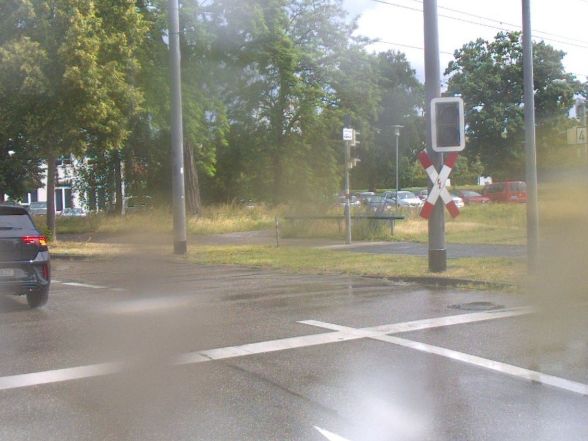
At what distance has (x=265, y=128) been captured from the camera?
140ft

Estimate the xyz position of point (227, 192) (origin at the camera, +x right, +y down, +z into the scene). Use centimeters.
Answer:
(-366, -148, 4617)

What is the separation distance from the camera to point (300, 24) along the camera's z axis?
43.5m

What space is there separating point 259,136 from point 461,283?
2889 cm

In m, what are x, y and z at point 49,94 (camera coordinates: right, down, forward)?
(-7.27, -3.56, 25.03)

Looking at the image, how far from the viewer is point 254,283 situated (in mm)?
15588

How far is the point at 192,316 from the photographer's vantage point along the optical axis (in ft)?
36.8

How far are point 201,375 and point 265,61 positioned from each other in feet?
117

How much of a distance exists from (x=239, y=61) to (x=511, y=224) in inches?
690

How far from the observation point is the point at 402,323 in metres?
10.2

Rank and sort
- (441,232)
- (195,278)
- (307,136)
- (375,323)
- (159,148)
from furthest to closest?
(159,148)
(307,136)
(441,232)
(195,278)
(375,323)

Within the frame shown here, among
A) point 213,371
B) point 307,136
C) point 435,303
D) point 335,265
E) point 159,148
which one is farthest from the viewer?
point 159,148

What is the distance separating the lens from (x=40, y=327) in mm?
11480

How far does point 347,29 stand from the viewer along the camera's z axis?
147 feet

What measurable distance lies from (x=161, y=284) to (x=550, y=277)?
6865 millimetres

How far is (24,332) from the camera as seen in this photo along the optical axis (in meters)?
11.4

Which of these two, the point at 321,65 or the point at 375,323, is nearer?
the point at 375,323

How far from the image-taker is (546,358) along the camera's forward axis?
25.3 feet

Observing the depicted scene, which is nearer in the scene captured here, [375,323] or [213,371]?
[213,371]

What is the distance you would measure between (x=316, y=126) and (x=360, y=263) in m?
24.0

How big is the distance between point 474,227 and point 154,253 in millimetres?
13195

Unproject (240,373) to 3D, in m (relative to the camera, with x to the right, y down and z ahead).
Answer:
(-0.46, 1.27, 7.36)

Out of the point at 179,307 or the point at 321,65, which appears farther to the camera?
the point at 321,65
